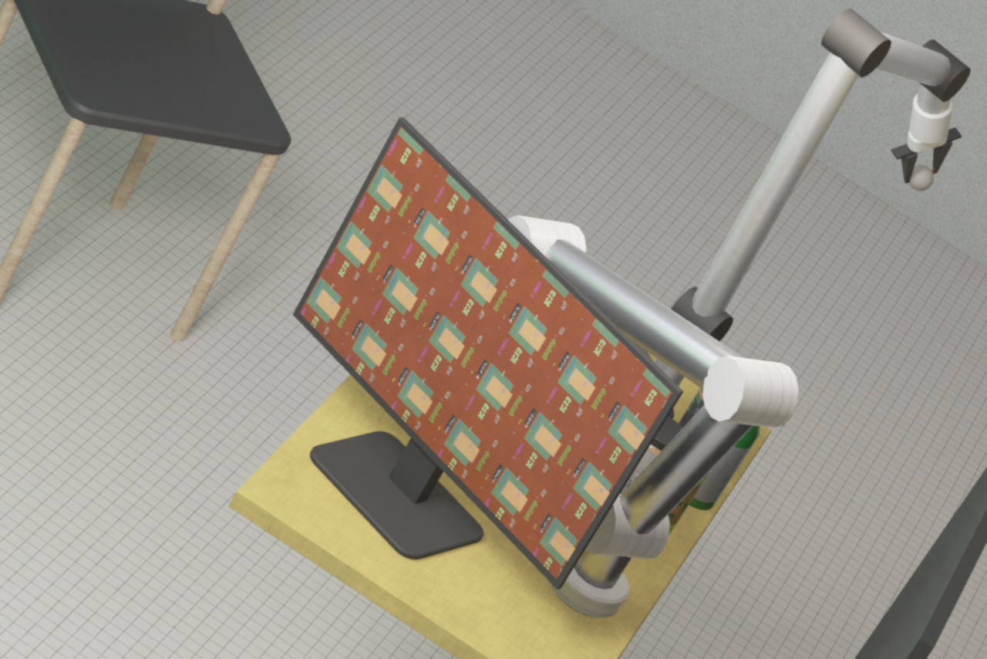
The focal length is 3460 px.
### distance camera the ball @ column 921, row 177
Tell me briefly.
Looks like 5.31 metres.

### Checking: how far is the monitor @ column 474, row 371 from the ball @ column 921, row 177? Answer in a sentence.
The distance is about 1.10 metres.

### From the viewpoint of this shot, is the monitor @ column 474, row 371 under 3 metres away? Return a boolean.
false

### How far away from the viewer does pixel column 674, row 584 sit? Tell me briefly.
Somewhere near 6.36 metres.

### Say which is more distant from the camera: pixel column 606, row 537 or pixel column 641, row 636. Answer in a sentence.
Pixel column 641, row 636 is further.

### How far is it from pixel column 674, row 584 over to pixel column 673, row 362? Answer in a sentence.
It comes to 1.97 metres.

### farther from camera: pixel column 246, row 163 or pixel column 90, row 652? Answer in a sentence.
Pixel column 246, row 163 lies farther out.

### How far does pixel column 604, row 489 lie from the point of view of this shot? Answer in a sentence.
It's about 4.39 metres away.

